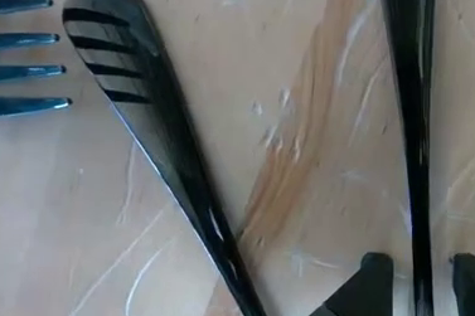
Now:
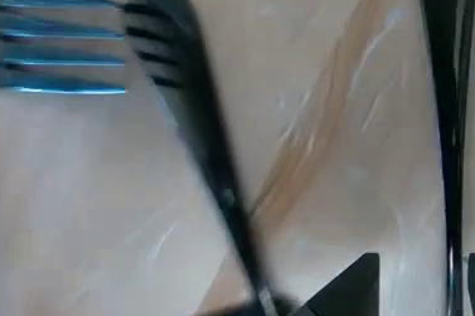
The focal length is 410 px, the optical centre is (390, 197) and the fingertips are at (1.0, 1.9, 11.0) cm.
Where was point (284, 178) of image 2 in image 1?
[271, 190]
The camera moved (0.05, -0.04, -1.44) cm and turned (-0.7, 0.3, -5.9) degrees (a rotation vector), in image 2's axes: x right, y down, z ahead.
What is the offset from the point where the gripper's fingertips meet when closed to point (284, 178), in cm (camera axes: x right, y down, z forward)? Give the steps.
Same point in image 1: (271, 190)
Lens distortion: small
With the camera's turn undone = (271, 190) rotated by (0.7, -0.3, 5.9) degrees = (270, 173)
Shift in x = 270 − 284 = -14 px
Pixels from centre = 270 − 390 = -120 px
Depth = (focal length × move right − pixels from centre × move ahead) / shift = (410 × 0.05 − (-120) × (-1.44)) / (-14) = (20.5 − 172.8) / (-14) = -152.3 / (-14) = 10.9 cm
Right of the camera = (x − centre x) × depth / focal length = (284 − 390) × 10.9 / 410 = -2.8 cm
Down from the camera = (y − centre y) × depth / focal length = (178 − 197) × 10.9 / 410 = -0.5 cm
From the fingertips = (right, down, depth) − fingertips = (-2.8, -0.5, 10.9) − (1.0, 1.9, 11.0) = (-3.8, -2.4, -0.1) cm
Would closing now pinch that exact spot? no
